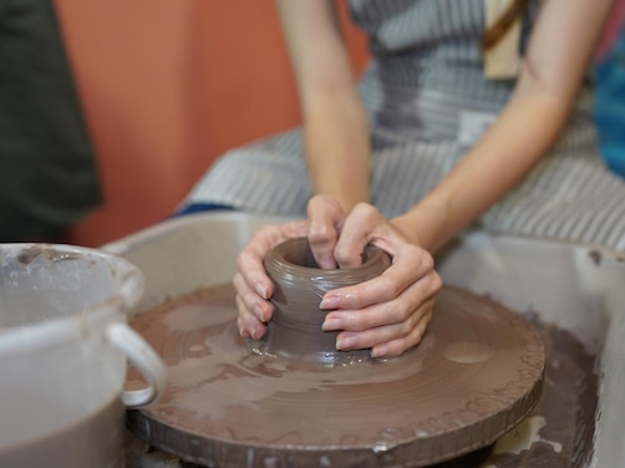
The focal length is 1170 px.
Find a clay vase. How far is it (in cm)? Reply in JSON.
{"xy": [306, 301], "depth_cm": 82.0}
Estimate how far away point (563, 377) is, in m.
0.946
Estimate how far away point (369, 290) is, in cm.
81.2
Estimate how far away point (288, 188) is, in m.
1.162
